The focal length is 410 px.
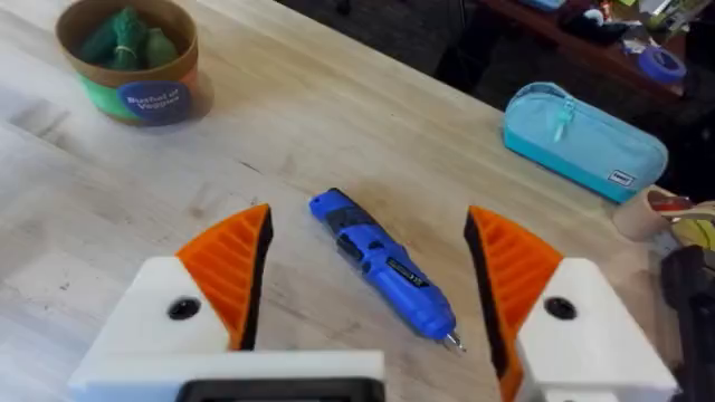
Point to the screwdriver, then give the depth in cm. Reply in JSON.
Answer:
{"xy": [384, 266], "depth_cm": 43.1}

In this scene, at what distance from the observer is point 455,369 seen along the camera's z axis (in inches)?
17.33

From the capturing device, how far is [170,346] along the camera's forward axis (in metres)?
0.10

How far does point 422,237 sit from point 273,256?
0.18 meters

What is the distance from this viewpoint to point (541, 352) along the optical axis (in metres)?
0.10

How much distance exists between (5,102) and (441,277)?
1.753ft

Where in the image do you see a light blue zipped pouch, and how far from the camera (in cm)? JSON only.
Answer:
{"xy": [582, 141], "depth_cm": 57.0}

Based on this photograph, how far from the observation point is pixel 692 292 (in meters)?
0.50

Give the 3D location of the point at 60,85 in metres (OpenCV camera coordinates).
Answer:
(-0.357, -0.130, 0.483)

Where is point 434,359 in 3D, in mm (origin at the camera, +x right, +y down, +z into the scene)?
(77, 177, 440)

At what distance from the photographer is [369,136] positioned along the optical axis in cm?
56.6

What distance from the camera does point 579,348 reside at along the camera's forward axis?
0.10 metres

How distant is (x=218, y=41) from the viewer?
0.58 metres

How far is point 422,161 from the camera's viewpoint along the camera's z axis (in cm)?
56.8

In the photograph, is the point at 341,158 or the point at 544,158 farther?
the point at 544,158

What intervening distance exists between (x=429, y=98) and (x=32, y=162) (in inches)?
19.97

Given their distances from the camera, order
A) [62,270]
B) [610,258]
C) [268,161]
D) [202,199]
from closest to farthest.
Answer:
[62,270], [202,199], [268,161], [610,258]

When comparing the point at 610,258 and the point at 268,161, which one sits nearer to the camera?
the point at 268,161

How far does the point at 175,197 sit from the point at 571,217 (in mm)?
527
